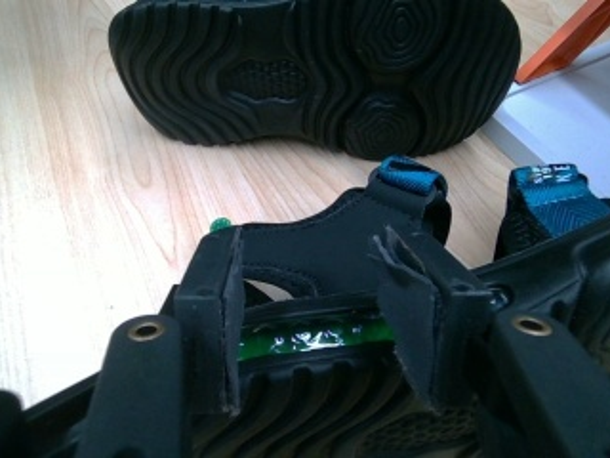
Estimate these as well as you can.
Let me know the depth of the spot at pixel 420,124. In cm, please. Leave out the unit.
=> 19.8
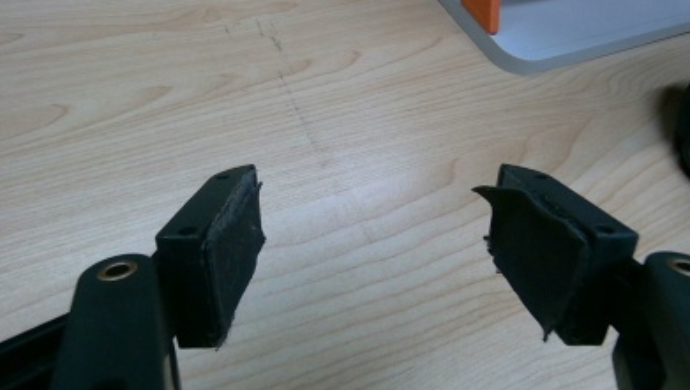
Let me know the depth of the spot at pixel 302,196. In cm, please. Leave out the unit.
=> 18.8
